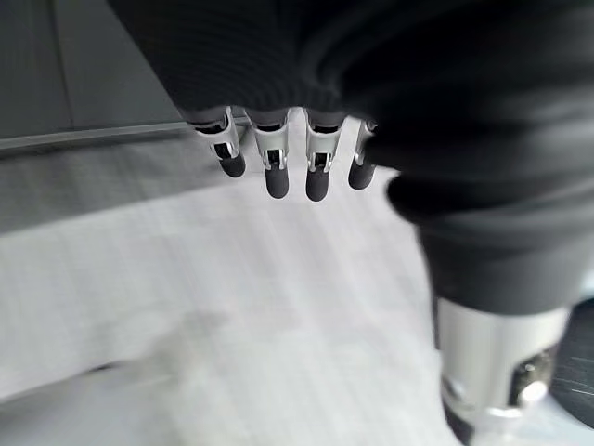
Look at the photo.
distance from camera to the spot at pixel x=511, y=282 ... 7.1 cm
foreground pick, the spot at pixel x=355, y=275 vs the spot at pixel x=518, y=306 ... the spot at pixel x=518, y=306
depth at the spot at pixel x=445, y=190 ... 6.6 cm
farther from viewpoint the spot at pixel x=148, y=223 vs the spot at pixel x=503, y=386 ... the spot at pixel x=148, y=223
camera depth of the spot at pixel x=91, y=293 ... 53.8 cm
